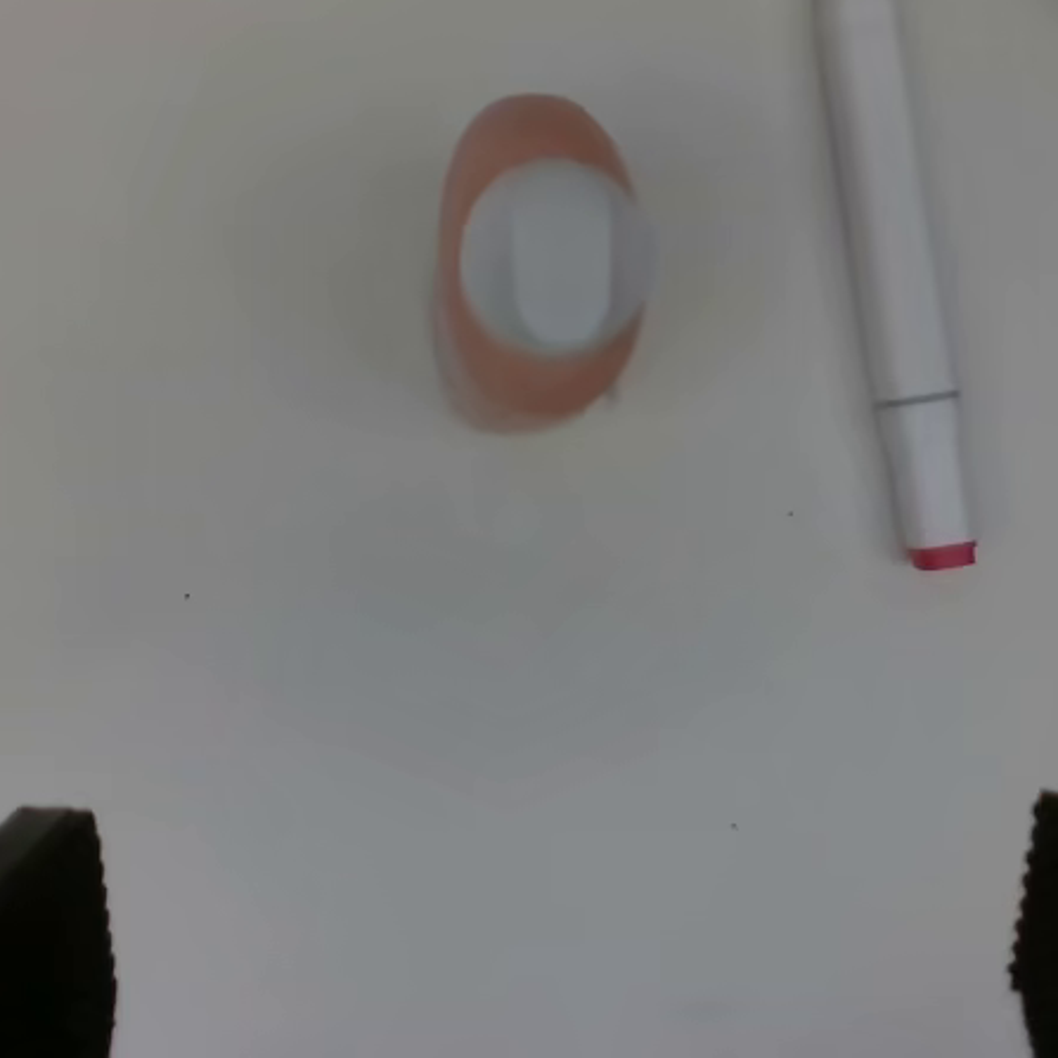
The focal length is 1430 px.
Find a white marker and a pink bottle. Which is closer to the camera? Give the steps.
White marker: at (917, 394), depth ≈ 31.8 cm
Pink bottle: at (547, 263), depth ≈ 20.6 cm
Comparison: 20.6 < 31.8
Closer to the camera: pink bottle
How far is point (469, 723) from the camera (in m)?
0.323
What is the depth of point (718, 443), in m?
0.324
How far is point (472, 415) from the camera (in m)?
0.319
